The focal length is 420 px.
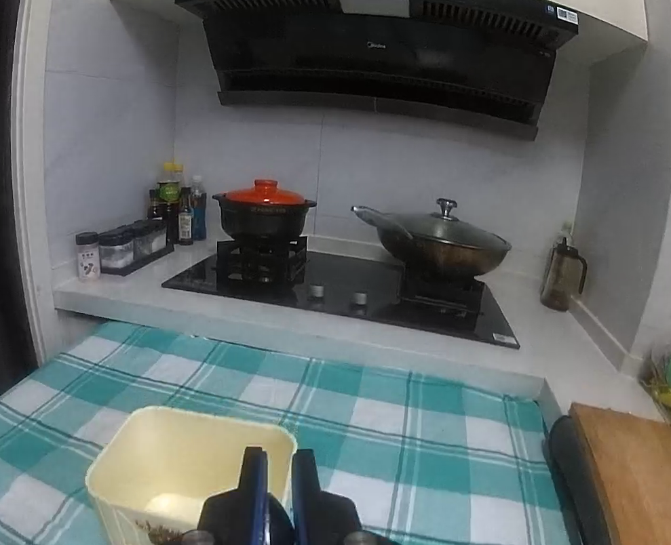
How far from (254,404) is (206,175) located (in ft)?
2.934

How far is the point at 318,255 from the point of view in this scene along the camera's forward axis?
1182mm

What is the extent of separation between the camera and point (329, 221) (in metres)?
1.246

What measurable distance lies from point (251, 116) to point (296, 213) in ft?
1.461

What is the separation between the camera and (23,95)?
604 millimetres

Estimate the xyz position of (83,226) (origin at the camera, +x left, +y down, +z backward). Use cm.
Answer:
(59.1, -13.2, -86.3)

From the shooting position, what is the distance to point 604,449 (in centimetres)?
42.8

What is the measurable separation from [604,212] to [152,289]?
1.100 meters

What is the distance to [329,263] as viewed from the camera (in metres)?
1.108

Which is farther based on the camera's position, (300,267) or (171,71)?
(171,71)

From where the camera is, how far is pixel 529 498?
0.441 metres

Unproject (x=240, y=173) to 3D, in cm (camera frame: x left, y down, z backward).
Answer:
(28.3, -31.1, -124.5)

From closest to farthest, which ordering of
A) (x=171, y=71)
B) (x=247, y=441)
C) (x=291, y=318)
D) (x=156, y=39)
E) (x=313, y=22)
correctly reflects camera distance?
(x=247, y=441) → (x=291, y=318) → (x=313, y=22) → (x=156, y=39) → (x=171, y=71)

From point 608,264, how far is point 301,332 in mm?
758

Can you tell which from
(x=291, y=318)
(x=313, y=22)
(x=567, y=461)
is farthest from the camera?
(x=313, y=22)

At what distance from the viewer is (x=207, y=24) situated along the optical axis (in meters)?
0.914

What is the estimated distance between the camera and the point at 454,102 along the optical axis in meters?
1.001

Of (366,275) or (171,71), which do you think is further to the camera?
(171,71)

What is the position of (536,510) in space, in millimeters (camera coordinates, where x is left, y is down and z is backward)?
(-268, 281, -422)

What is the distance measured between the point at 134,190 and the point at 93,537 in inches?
37.85

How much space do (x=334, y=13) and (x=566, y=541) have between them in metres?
1.098

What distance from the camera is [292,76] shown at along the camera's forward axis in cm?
103.0

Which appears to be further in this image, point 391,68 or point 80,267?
point 391,68
